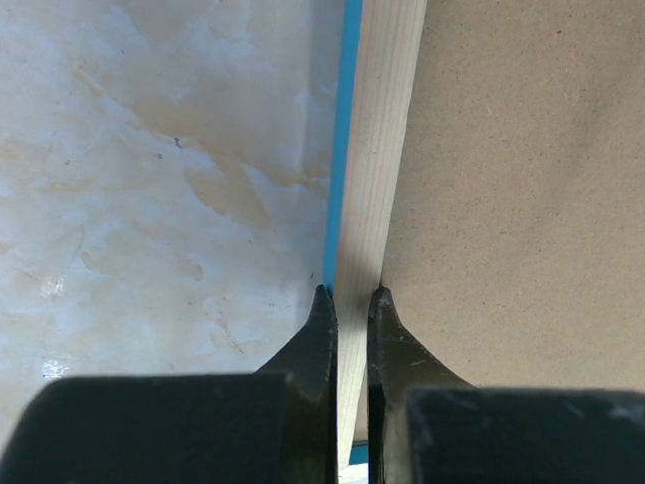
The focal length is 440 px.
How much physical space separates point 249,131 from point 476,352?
0.426 ft

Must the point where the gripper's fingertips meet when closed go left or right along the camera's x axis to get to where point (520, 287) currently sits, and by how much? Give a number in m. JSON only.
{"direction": "right", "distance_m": 0.065}

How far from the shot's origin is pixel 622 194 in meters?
0.14

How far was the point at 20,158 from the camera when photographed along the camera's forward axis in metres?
0.12

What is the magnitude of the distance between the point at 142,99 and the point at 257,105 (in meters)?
0.03

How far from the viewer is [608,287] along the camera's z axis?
16.9 cm

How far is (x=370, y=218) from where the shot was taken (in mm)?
130

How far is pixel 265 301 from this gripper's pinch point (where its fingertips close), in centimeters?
3.5

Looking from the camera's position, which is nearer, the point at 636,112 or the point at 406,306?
the point at 636,112

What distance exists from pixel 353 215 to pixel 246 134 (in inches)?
1.51

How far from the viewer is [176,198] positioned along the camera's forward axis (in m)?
0.13

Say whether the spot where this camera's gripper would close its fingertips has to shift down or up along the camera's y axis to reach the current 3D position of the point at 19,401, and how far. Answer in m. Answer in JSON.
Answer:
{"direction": "down", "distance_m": 0.041}

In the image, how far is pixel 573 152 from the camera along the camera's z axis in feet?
0.44

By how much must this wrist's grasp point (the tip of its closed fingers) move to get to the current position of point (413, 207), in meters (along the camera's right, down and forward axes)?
(0.018, -0.031, -0.008)

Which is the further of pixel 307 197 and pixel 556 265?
pixel 556 265

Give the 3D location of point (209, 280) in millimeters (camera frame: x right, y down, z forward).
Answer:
(-38, 13, 151)

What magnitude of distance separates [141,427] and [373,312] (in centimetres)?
8.8

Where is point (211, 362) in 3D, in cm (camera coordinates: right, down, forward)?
(-4.3, 4.7, 17.3)

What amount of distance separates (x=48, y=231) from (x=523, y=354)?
18.6 cm

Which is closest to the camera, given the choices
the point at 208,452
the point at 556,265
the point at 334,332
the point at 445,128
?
the point at 208,452

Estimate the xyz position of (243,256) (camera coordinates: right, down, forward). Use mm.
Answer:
(-26, 5, 148)

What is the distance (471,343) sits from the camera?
17.8 centimetres

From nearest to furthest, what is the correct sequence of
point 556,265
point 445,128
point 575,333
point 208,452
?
point 208,452
point 445,128
point 556,265
point 575,333

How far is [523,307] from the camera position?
0.17 m

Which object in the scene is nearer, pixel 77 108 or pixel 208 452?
pixel 208 452

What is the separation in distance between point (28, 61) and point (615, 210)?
18.3 cm

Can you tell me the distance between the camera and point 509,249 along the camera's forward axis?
153 mm
